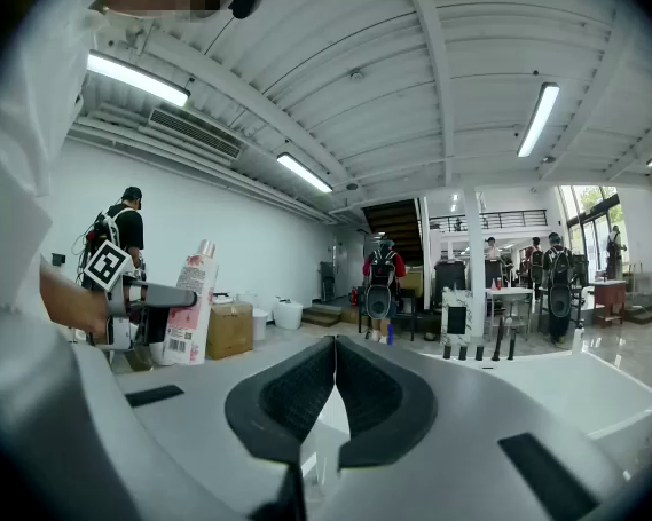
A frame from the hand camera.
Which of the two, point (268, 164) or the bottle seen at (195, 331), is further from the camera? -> point (268, 164)
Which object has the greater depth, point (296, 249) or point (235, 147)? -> point (296, 249)
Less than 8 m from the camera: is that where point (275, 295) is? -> yes
